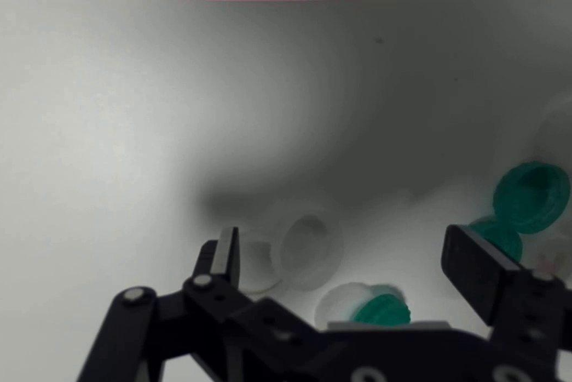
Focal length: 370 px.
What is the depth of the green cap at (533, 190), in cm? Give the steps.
Actual span ≈ 4.0 cm
Opposite edges: (515, 229), (547, 164)
Span in pixels = sqrt((547 - 515)^2 + (229 - 164)^2) = 72 px
Distance = focal length * actual span / span in pixels = 370 * 4.0 / 72 = 20.6 cm
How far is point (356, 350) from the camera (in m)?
0.08
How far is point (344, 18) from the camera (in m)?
0.17
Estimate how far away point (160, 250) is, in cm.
19.1
